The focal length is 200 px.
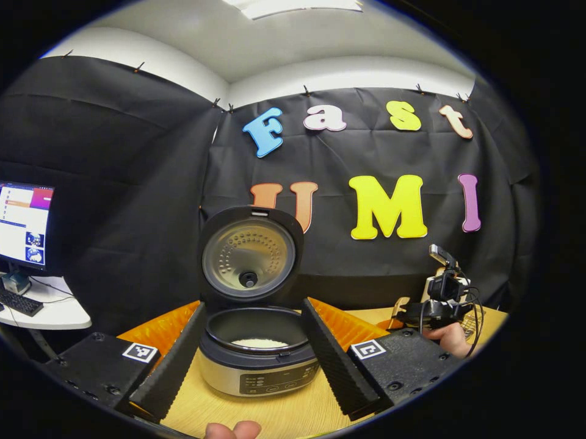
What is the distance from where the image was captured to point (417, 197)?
0.710m

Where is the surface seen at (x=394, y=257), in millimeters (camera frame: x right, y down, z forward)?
(424, 172, 709)

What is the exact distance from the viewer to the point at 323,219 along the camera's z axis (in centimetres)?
83.2

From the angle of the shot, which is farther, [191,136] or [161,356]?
[191,136]

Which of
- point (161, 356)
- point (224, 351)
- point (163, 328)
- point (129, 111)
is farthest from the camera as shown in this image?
point (129, 111)

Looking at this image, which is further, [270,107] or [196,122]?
[270,107]

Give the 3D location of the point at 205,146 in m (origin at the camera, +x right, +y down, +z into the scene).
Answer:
(-0.517, -0.522, 1.021)

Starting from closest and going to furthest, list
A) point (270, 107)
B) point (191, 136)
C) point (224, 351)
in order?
point (224, 351) → point (191, 136) → point (270, 107)

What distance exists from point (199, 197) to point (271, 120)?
67.4 cm

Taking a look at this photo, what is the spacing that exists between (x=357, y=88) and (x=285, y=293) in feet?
4.141

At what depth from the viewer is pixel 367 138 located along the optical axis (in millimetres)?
829

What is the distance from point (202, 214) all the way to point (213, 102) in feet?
3.010

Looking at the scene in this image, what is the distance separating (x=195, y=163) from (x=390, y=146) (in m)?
1.039

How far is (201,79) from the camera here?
55.20 inches

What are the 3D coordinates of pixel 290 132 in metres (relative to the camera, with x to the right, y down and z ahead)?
(0.004, -0.543, 0.974)

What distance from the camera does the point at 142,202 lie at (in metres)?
0.678

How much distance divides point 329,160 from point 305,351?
2.822 feet

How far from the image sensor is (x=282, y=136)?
38.77 inches

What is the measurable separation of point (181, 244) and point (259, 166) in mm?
627

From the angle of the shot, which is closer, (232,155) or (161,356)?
(161,356)

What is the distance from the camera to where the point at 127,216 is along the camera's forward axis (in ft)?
2.008

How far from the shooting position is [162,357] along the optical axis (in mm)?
53

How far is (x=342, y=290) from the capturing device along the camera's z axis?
74.8 cm
